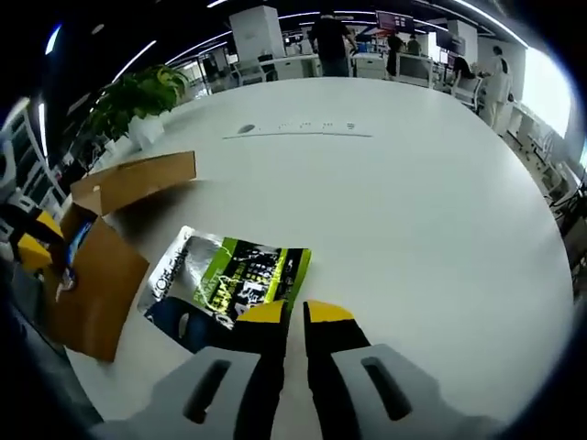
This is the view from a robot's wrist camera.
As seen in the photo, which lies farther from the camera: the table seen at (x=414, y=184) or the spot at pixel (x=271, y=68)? the spot at pixel (x=271, y=68)
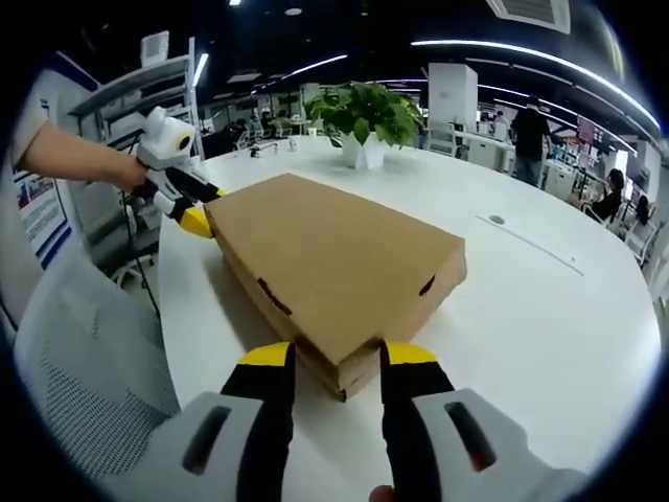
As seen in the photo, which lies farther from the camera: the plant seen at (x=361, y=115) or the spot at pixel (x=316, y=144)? the spot at pixel (x=316, y=144)
